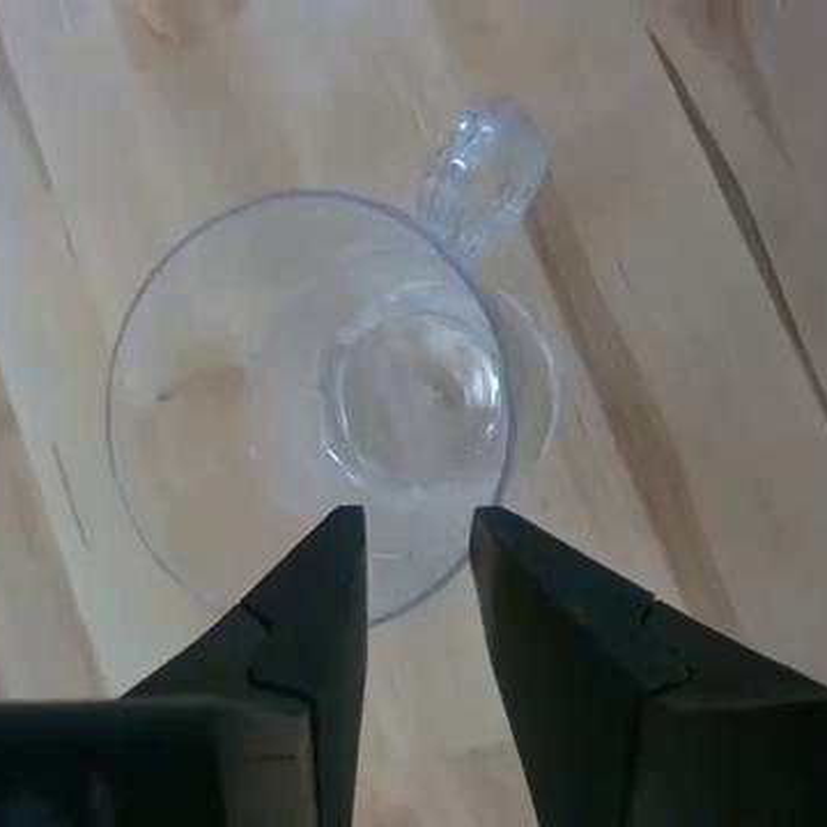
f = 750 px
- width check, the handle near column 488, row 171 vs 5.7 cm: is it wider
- no
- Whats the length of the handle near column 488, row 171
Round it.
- 4 cm
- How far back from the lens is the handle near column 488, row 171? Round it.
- 19 cm
